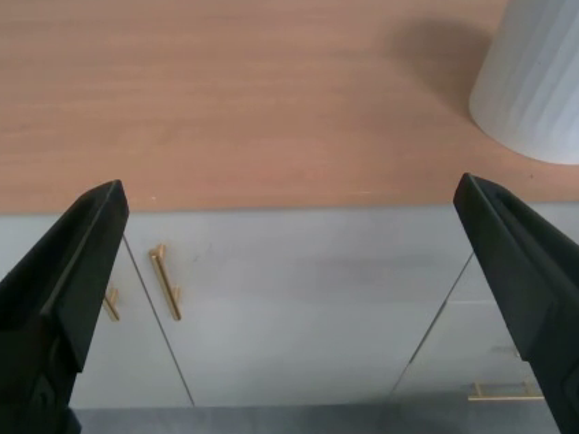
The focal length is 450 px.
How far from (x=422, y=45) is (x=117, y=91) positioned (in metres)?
0.419

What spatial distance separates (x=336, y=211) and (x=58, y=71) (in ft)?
1.276

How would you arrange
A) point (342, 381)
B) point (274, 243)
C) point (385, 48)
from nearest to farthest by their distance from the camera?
1. point (274, 243)
2. point (385, 48)
3. point (342, 381)

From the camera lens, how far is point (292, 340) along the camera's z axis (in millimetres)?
729

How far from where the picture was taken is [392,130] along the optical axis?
0.497 m

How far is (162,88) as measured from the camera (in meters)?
0.524

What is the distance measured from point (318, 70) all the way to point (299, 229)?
22.5 cm

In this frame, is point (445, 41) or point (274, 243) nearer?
point (274, 243)

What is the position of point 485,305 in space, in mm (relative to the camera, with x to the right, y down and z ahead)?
(284, 129, 668)

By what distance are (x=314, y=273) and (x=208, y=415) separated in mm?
673

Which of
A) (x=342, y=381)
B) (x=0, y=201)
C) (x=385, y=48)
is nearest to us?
(x=0, y=201)

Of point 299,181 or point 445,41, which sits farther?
point 445,41

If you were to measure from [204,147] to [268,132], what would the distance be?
2.86 inches

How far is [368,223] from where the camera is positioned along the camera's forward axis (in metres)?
0.473

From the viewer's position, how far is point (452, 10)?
2.333 ft

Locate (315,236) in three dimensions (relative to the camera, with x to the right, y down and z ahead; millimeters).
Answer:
(27, 20, 486)

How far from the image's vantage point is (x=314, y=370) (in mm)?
854

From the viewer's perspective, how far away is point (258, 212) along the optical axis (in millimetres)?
443

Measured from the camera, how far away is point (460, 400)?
1.080 m

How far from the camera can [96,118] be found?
1.572 feet

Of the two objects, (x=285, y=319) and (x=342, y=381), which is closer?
(x=285, y=319)

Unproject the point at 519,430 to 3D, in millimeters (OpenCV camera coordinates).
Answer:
(523, 487, 1047)

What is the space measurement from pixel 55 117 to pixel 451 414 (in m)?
1.057
